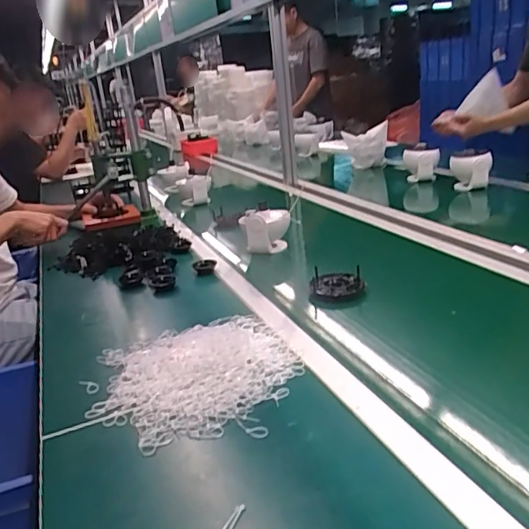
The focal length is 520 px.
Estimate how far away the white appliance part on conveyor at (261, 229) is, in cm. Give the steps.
Edge pixels: (238, 222), (290, 222)
Actual span ≈ 12.3 cm
Span in pixels = 290 - 238 = 52 px
Depth = focal length * actual span / span in pixels = 520 * 12.3 / 52 = 123.0 cm
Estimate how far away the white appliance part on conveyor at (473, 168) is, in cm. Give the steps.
Edge pixels: (449, 164), (493, 164)
Actual span ≈ 13.7 cm
Span in pixels = 493 - 449 = 44 px
Depth = focal length * actual span / span in pixels = 520 * 13.7 / 44 = 161.9 cm
